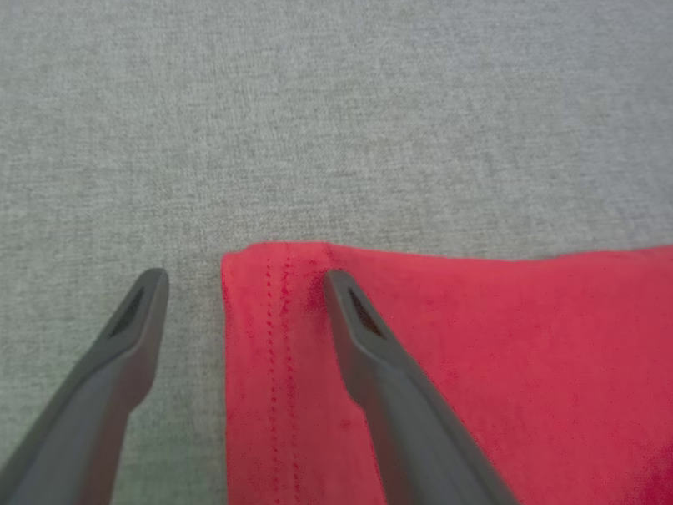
Query: Determine whether the point at (268,148) or the point at (395,58) is closer to the camera. Answer in JSON.
Result: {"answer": "point at (268,148)"}
Query: Depth reading at the point at (278,133), in metres? Answer in JSON.
Result: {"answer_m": 0.132}
Query: Check whether the distance from the camera to the point at (593,344) is below 0.096 m. Answer in JSON.
Result: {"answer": false}
